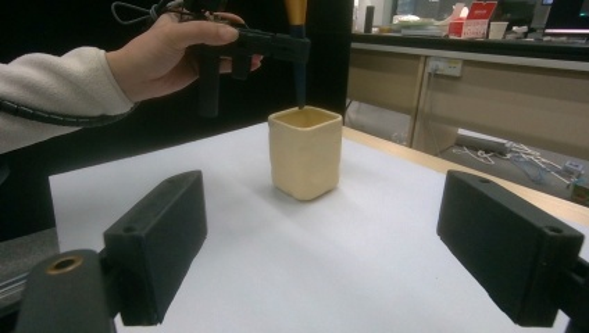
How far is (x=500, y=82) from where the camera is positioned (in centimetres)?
139.4

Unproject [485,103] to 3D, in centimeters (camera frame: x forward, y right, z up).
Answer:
(147.8, 94.3, 31.1)

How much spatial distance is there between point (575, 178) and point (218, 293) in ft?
7.35

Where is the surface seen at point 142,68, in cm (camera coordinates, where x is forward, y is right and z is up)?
(31.4, -15.8, 10.2)

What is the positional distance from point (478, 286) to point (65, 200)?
52.7 centimetres

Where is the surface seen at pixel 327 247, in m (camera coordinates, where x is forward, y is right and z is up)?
(0.340, 0.037, -0.092)

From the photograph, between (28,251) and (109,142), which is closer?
(109,142)

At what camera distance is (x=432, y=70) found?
159.0cm

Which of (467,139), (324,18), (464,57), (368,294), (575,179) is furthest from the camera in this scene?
(467,139)

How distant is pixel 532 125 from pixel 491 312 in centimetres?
146.7

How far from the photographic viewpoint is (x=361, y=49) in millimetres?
1881

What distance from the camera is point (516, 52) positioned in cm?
93.5

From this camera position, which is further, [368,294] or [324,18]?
[324,18]

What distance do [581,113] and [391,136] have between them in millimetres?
1243

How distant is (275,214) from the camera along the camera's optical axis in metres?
0.40

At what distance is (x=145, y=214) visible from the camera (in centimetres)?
7.3

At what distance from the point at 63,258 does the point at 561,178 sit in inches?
92.47

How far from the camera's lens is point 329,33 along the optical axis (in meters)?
1.22

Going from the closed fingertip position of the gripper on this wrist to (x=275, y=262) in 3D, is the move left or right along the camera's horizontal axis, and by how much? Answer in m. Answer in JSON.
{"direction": "left", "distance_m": 0.028}

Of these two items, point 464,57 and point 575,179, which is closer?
point 464,57

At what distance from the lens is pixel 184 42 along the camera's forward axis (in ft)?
0.98

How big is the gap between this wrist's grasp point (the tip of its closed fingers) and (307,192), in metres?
0.30

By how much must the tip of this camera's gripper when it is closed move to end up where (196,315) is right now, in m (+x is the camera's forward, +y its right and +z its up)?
(0.153, -0.095, -0.126)

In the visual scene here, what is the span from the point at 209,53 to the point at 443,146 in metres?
2.06

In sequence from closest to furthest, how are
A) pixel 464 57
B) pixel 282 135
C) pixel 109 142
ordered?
pixel 282 135
pixel 109 142
pixel 464 57

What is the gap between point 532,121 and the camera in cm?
136.0

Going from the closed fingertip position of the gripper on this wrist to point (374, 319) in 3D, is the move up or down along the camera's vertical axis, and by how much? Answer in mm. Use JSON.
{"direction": "down", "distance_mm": 126}
